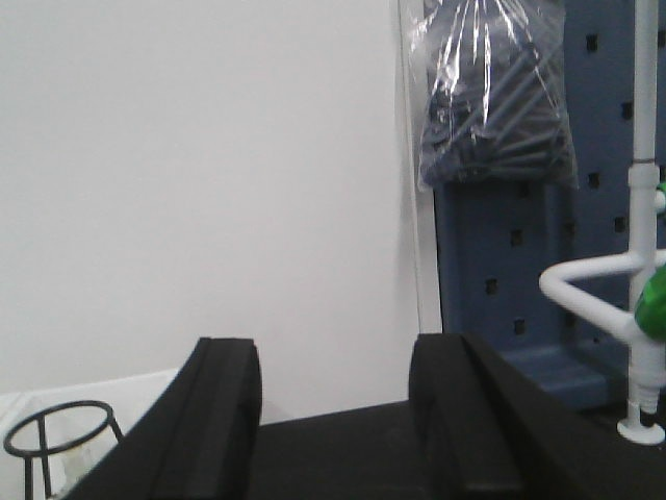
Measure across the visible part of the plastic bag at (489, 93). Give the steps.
True size ≈ 14.7 cm
Edges: (429, 98), (563, 88)
Size in the image = sqrt((563 - 429)^2 + (98 - 88)^2) = 134 px
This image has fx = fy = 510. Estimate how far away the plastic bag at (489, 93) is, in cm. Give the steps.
Distance from the camera = focal length * true size / size in the image = 510 * 14.7 / 134 = 55.9 cm
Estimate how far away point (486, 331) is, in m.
0.65
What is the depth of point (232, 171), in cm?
60.6
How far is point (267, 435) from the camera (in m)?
0.62
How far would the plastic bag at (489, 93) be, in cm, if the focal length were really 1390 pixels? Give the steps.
Distance from the camera = focal length * true size / size in the image = 1390 * 14.7 / 134 = 152.5 cm
